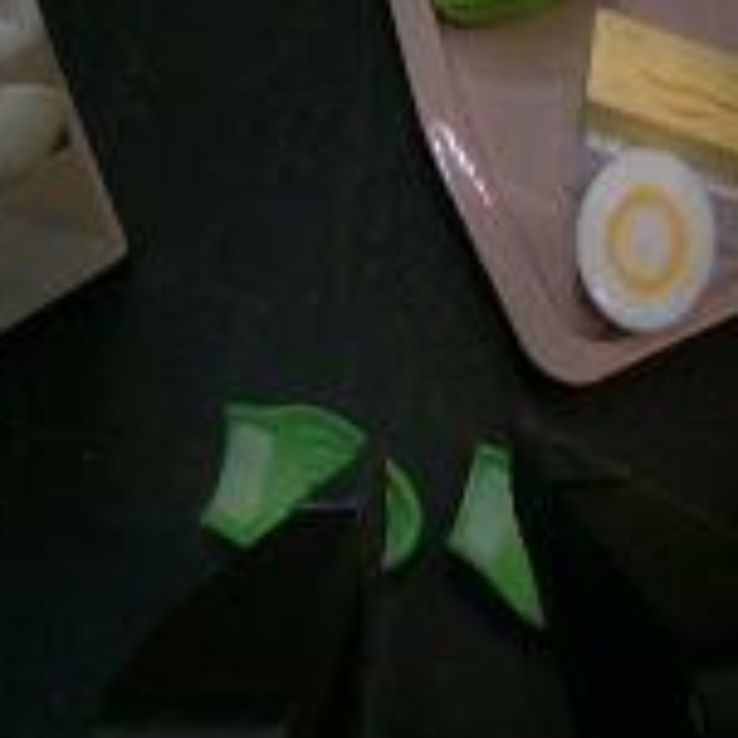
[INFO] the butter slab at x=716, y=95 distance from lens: 0.22 meters
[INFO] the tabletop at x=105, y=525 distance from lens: 0.21 meters
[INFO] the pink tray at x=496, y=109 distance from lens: 0.25 meters
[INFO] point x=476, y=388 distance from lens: 0.22 meters
